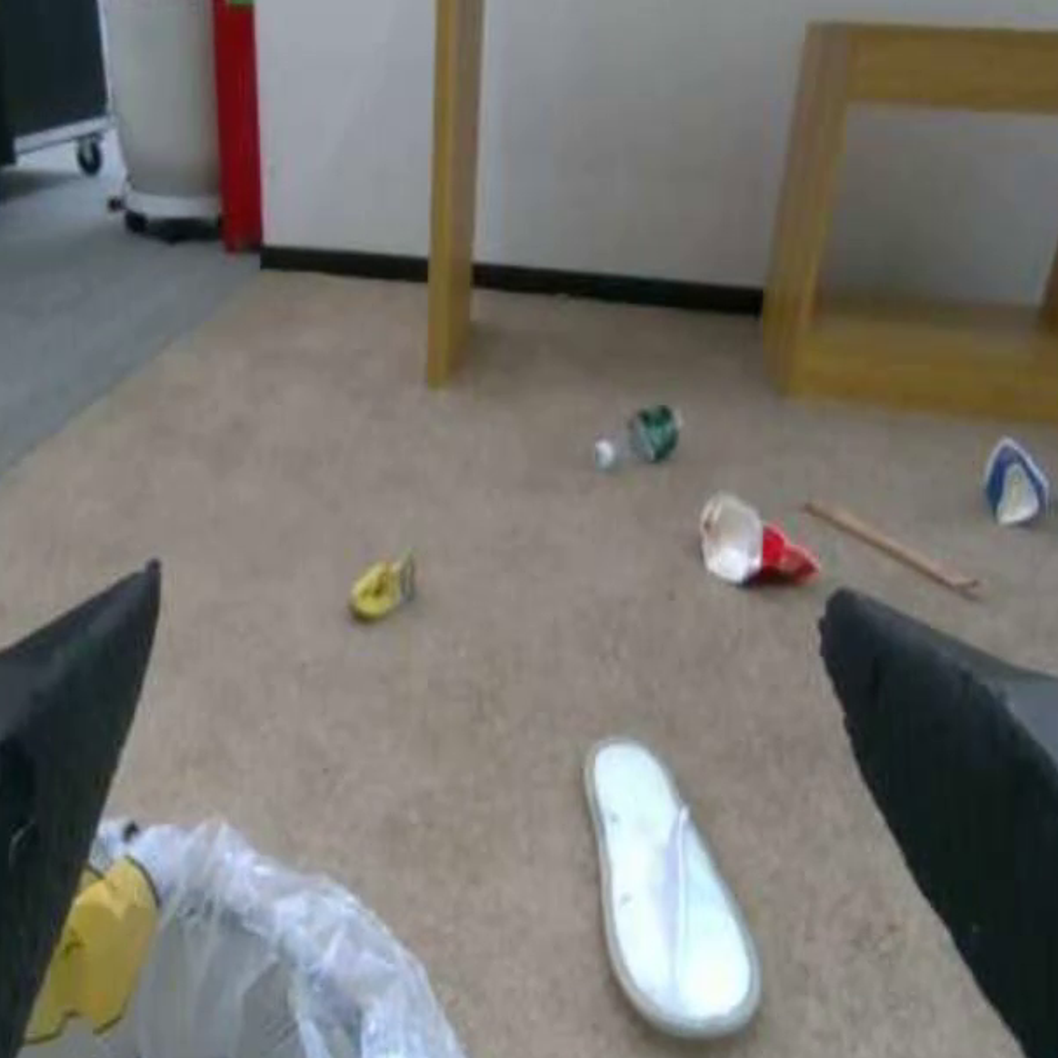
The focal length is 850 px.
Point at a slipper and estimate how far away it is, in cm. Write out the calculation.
Position in the image: (681, 948)
Edge pixels: (587, 759), (722, 1035)
Size in pixels = √((722 − 587)² + (1035 − 759)²) = 307 px
Real size ≈ 23.8 cm
Distance = focal length × real size / size in pixels = 850 × 23.8 / 307 = 65.9 cm
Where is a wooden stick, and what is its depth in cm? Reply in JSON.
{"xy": [838, 515], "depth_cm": 120.6}
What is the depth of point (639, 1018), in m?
0.621
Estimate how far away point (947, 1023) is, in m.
0.623
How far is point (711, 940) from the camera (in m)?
0.633
